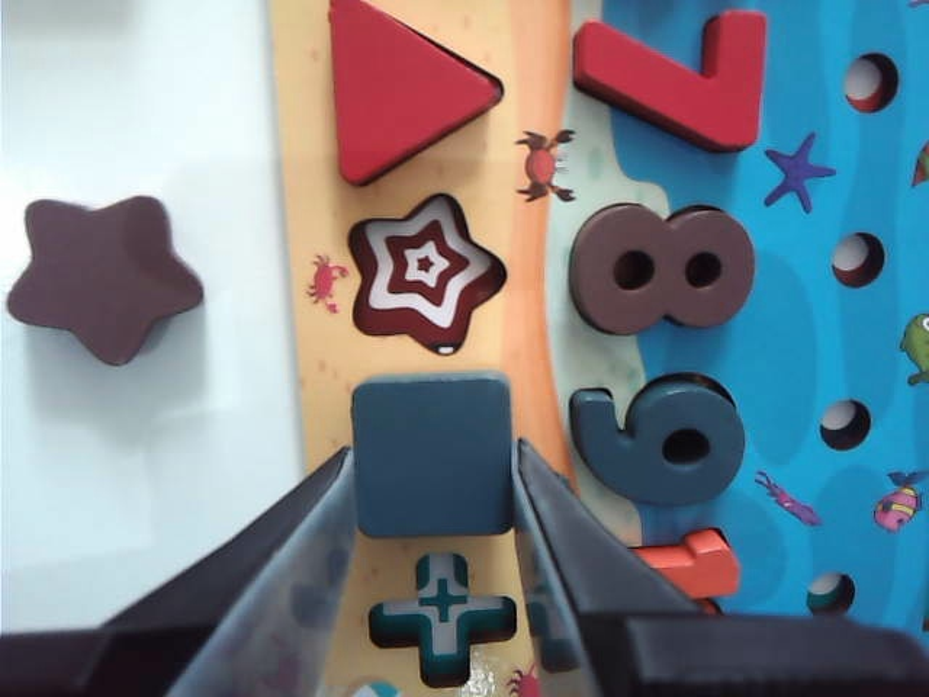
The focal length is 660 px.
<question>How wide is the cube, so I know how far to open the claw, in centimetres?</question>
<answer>3.2 cm</answer>
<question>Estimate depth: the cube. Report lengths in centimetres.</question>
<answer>13.4 cm</answer>
